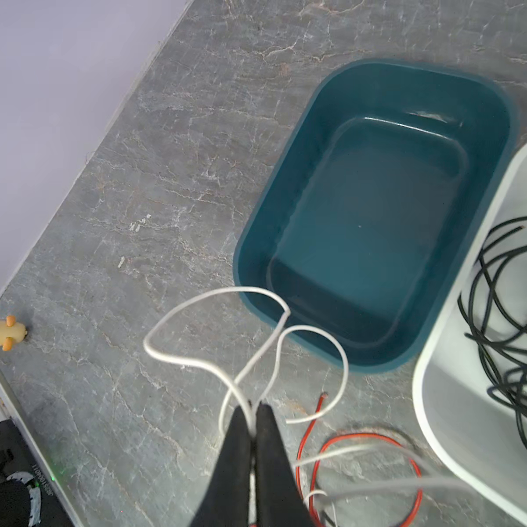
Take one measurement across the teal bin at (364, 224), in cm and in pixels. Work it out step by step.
True span ≈ 16.5 cm
Edges: (280, 157), (468, 248)
Span in pixels = √((468 - 280)² + (248 - 157)²) = 209 px
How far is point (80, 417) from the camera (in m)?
0.365
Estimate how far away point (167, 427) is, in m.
0.323
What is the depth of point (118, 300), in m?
0.386
